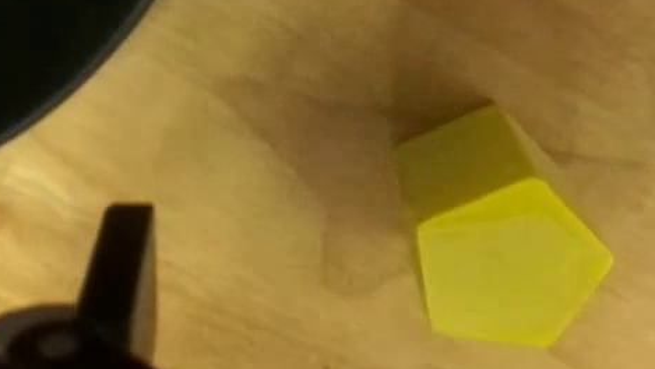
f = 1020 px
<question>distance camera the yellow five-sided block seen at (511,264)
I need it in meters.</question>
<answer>0.201 m</answer>
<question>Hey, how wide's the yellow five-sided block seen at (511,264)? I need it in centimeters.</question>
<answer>3.2 cm</answer>
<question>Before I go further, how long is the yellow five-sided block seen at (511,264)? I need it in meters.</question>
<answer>0.052 m</answer>
